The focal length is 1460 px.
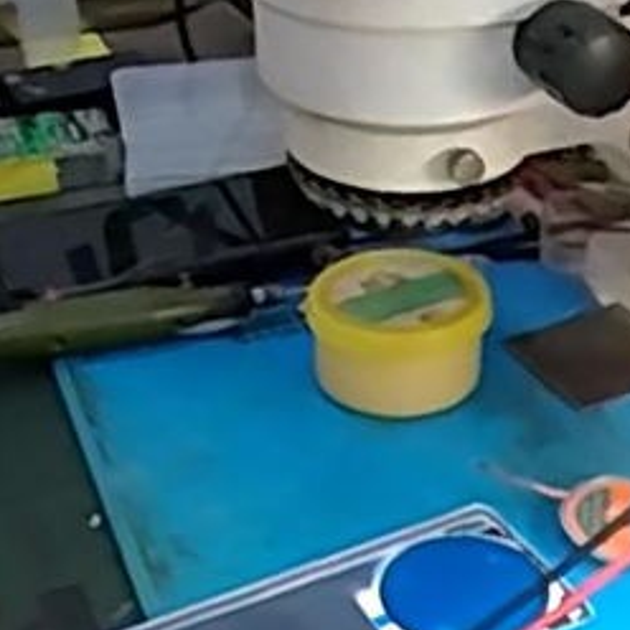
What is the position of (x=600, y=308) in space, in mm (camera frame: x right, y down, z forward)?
(138, -3, 697)

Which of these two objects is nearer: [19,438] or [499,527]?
[499,527]

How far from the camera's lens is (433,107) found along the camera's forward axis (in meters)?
0.49

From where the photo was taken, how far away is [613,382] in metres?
0.63

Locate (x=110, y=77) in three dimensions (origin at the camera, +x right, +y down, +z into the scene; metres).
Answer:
(-0.116, -0.136, 0.856)

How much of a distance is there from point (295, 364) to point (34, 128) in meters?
0.26

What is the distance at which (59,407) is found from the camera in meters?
0.64

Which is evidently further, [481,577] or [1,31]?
[1,31]

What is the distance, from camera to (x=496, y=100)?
48.7 centimetres

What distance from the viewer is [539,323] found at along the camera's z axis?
0.69 meters

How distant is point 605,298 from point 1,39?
49.3 cm

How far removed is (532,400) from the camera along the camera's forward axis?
0.64 m

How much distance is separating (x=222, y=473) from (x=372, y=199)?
14.9 cm

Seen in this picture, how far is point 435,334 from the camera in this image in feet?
1.96

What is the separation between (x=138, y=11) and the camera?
1028 mm

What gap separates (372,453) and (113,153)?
296mm

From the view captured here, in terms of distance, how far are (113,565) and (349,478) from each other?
99 mm

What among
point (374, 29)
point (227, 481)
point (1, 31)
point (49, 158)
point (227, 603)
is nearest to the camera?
point (374, 29)

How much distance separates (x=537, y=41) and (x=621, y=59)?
0.03 metres

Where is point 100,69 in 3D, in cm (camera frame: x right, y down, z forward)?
(-12.6, -14.5, 88.1)

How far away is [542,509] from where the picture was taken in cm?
55.6

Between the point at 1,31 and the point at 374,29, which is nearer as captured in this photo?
the point at 374,29

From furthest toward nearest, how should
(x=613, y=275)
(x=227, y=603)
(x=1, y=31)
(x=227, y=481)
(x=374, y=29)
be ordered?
(x=1, y=31)
(x=613, y=275)
(x=227, y=481)
(x=227, y=603)
(x=374, y=29)
